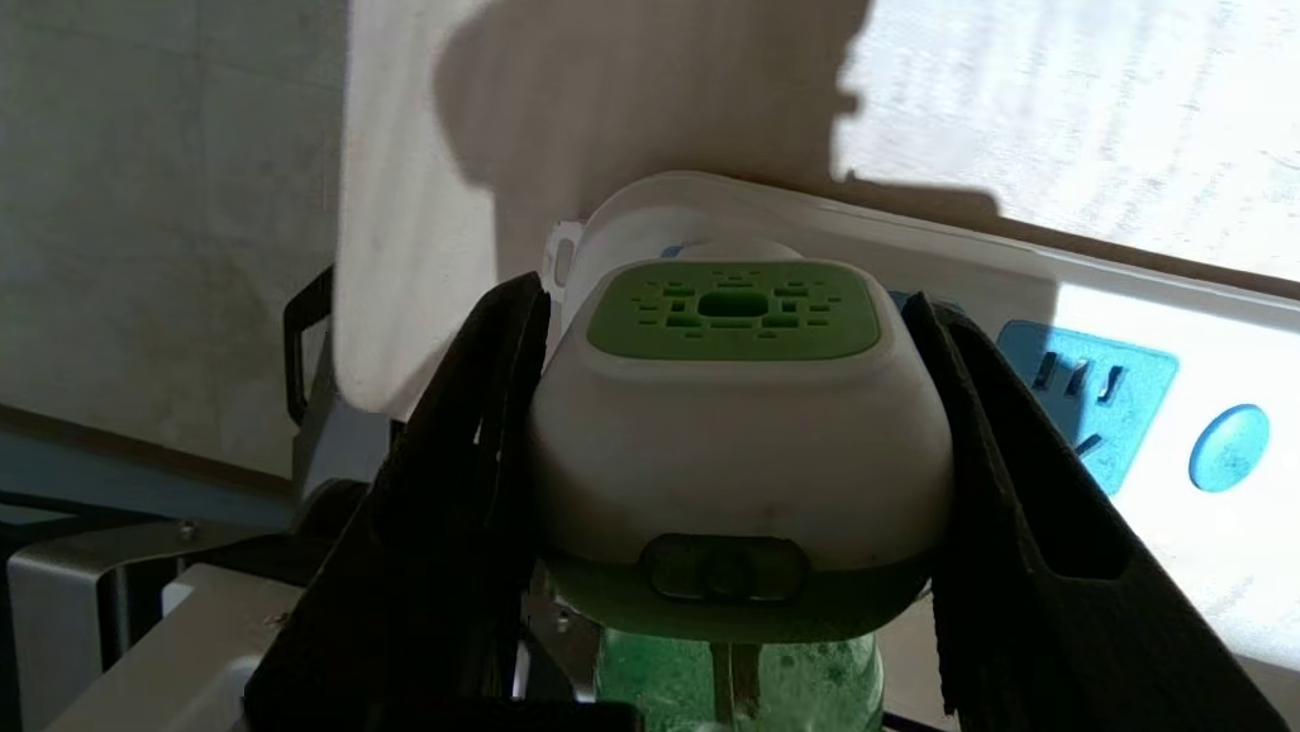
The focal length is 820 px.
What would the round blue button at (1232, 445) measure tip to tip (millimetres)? 23
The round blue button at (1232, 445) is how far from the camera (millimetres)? 192
